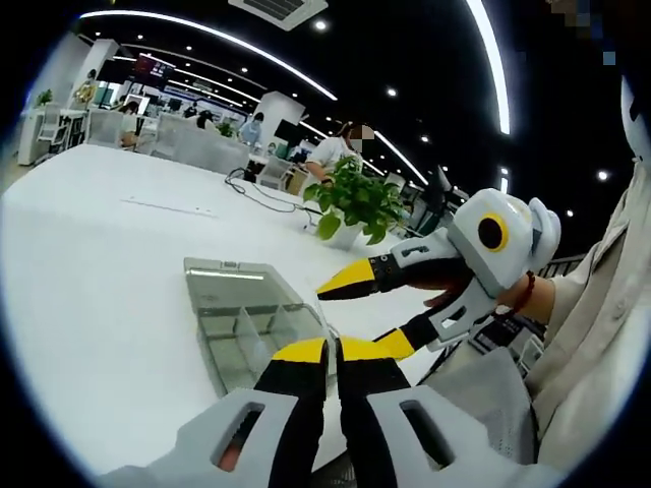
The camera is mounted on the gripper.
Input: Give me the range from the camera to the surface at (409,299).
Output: Approximately 64.8cm.
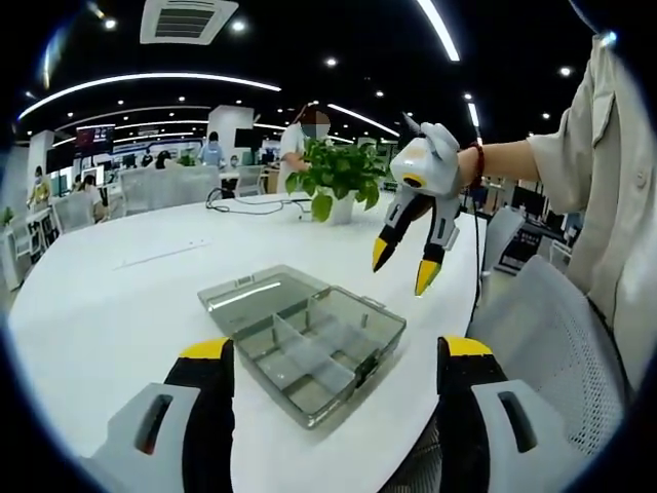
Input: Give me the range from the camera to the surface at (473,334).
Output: Approximately 26.7cm.
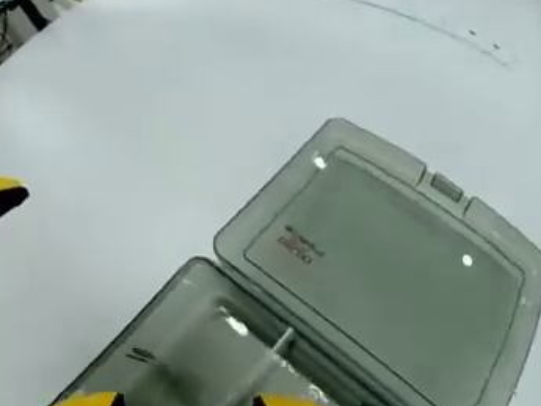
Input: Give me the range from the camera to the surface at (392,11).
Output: Approximately 34.3cm.
